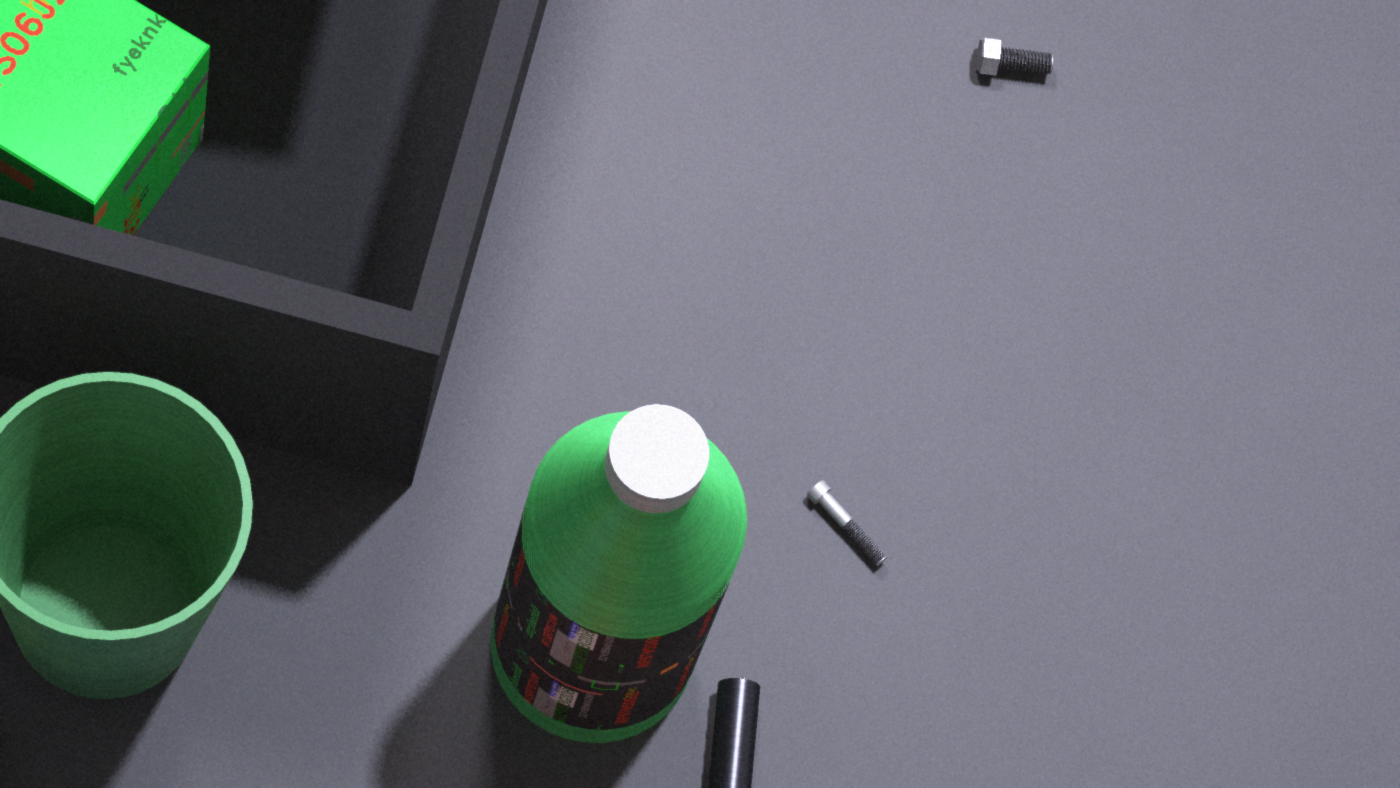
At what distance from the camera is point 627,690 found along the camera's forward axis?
5.056 ft

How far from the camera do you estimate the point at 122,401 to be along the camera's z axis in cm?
151.9

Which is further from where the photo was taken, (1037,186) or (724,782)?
(1037,186)

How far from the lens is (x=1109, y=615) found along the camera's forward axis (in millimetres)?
1633

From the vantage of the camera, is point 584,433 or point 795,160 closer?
point 584,433

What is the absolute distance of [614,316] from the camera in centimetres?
165.0

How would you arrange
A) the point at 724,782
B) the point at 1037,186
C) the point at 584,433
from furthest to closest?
the point at 1037,186
the point at 724,782
the point at 584,433

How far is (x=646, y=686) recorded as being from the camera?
1.542m

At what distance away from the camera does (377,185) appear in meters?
1.653

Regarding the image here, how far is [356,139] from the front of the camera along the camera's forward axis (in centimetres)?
165.8

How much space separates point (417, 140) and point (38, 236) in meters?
0.195

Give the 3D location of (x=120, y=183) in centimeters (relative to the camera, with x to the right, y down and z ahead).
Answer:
(-19.0, -6.9, 157.2)

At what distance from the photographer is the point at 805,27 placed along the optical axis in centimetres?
169.9

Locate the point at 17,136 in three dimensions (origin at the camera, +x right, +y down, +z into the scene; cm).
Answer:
(-22.2, -8.4, 155.9)

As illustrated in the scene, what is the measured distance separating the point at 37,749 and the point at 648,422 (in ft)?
0.864

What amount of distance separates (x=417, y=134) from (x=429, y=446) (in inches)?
4.50

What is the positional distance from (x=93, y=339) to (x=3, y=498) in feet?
0.220
